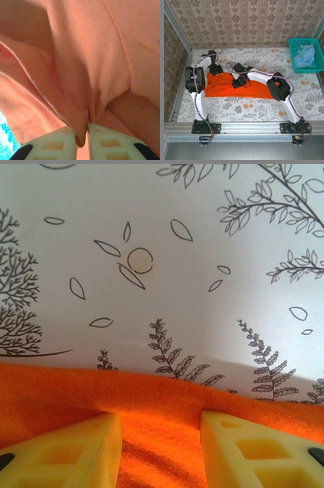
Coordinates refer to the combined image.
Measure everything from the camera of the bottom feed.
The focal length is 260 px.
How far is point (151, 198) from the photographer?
69 mm

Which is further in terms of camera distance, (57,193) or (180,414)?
(180,414)

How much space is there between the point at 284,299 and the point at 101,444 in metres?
0.073

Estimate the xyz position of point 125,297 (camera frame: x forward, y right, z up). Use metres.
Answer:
(0.078, -0.011, 0.008)

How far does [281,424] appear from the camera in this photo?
0.099 m

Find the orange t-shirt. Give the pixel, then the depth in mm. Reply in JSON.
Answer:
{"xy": [18, 400], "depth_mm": 78}

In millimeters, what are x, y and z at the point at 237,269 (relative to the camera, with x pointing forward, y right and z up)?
(82, 24, 18)

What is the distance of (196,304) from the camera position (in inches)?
3.29

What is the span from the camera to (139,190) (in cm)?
6.8

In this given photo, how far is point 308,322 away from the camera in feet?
0.314

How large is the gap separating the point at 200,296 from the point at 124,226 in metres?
0.031

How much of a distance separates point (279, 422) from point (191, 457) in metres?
0.035

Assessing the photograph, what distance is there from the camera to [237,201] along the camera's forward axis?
2.94 inches

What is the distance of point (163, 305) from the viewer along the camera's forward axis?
8.1 cm

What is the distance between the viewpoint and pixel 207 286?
8.2 centimetres

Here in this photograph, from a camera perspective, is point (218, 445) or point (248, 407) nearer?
point (218, 445)

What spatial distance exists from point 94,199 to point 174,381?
6.0 centimetres

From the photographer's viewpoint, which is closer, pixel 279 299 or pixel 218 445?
pixel 218 445
